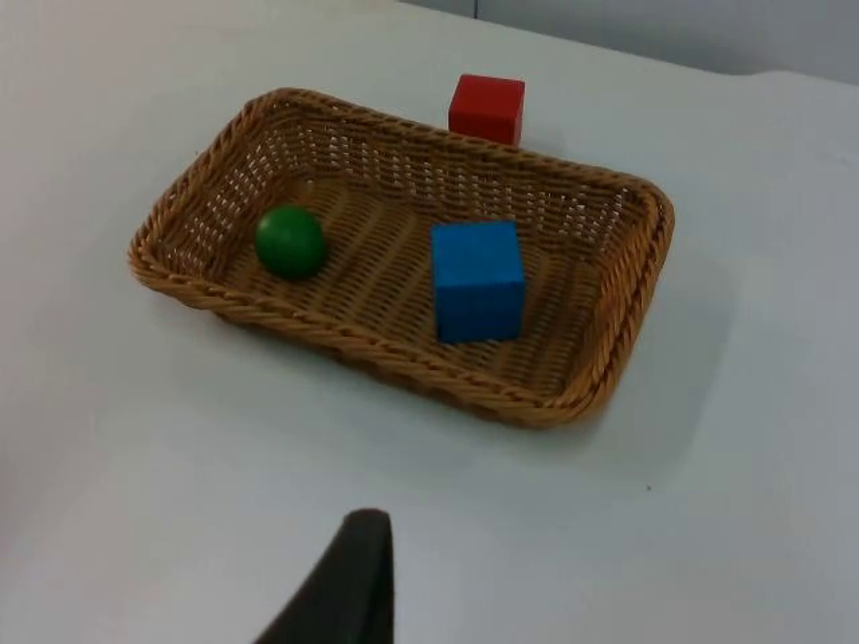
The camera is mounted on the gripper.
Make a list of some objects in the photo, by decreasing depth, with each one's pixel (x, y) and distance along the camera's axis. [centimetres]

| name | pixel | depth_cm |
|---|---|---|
| red cube | [490, 108] | 58.9 |
| brown wicker basket | [595, 240] | 53.4 |
| green ball | [289, 240] | 51.5 |
| blue cube | [478, 267] | 46.2 |

